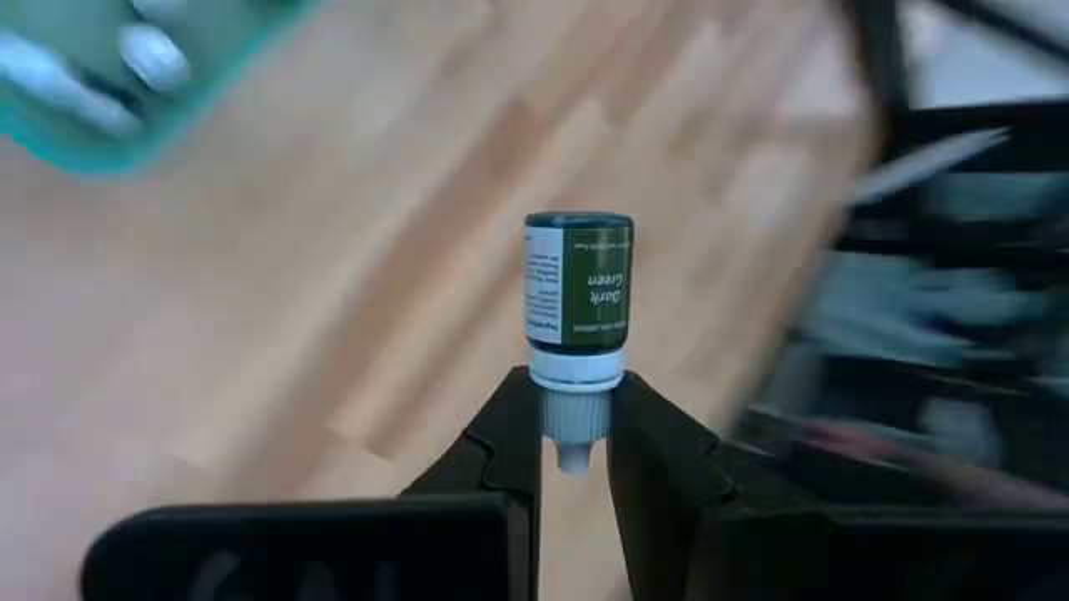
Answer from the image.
So how long's the bottle at (577, 294) in cm? Tell me briefly.
Answer:
4.7 centimeters or so.
how wide would u say the bottle at (577, 294) is
Answer in cm. Tell me briefly.
Answer:
Around 1.7 centimeters, I'd say.
What's the distance from my viewpoint to the bottle at (577, 294) in cm? Tell me briefly.
Answer:
Depth: 8.9 centimeters.
